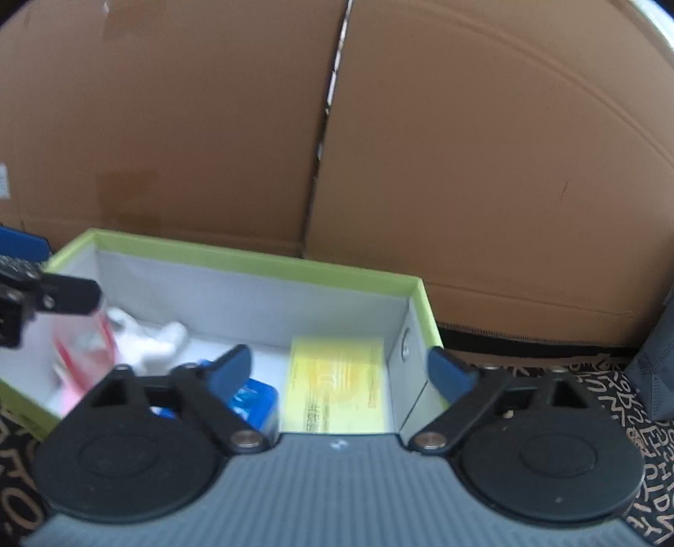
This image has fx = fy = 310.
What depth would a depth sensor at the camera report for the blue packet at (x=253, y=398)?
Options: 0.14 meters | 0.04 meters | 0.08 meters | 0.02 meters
0.14 meters
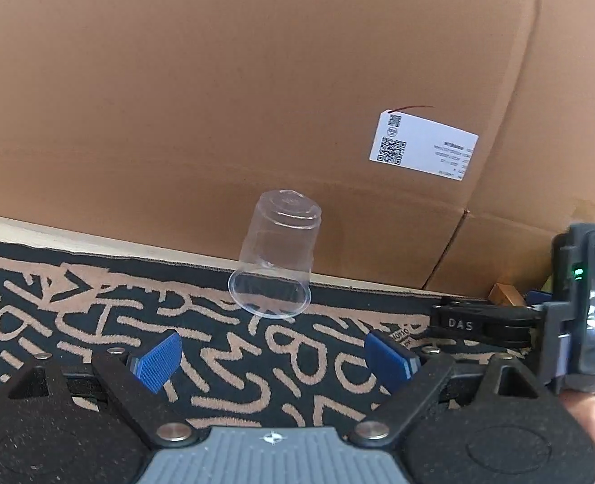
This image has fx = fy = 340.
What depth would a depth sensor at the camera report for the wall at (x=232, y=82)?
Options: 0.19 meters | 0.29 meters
0.19 meters
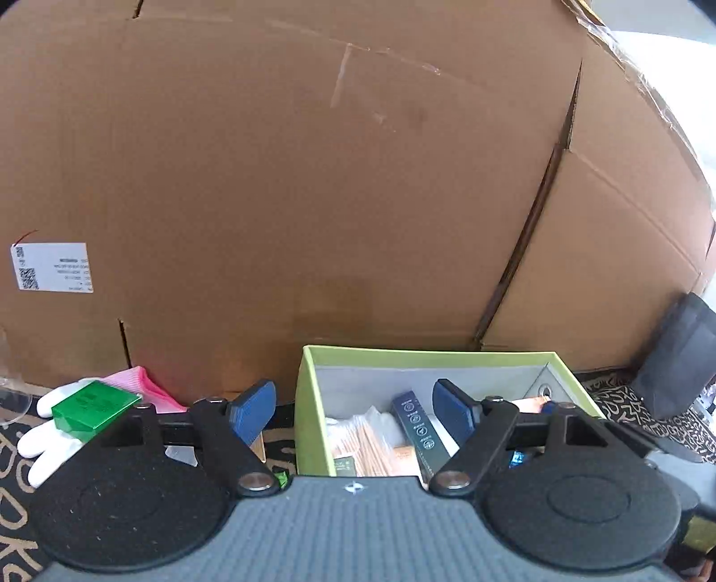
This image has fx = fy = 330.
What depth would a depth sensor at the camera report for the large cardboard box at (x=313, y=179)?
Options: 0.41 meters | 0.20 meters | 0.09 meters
0.20 meters
